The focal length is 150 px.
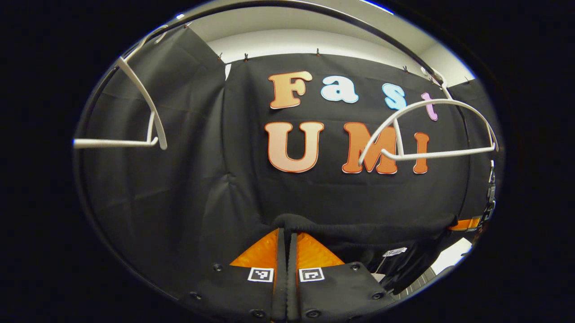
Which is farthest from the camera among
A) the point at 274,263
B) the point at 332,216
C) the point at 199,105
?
the point at 332,216

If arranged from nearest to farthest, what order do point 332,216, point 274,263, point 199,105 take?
point 274,263
point 199,105
point 332,216

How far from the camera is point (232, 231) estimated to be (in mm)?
761

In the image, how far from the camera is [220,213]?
69.4cm

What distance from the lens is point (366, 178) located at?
2.225 ft

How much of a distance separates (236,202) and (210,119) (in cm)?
58.1

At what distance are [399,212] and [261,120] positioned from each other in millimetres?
1115

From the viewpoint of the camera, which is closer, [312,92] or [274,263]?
[274,263]

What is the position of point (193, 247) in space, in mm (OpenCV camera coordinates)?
(-455, 466, 470)

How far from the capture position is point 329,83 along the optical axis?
2.330 ft

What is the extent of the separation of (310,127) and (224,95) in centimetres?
64.0

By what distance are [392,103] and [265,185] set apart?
984 mm

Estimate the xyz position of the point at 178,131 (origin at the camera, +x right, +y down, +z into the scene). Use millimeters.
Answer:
(-457, -151, 464)

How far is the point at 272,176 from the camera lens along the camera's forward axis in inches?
31.42

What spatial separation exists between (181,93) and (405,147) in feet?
4.104

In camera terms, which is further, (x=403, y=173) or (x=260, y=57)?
(x=260, y=57)

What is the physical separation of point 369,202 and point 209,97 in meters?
1.157

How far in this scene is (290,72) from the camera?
30.27 inches

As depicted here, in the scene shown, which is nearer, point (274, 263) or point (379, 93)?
point (274, 263)

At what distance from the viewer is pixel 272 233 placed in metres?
0.123

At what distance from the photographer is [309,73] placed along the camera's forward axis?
2.433 feet

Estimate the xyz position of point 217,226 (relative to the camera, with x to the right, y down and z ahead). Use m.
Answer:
(-0.381, 0.395, 0.656)

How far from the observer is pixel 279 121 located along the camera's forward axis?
76.1cm
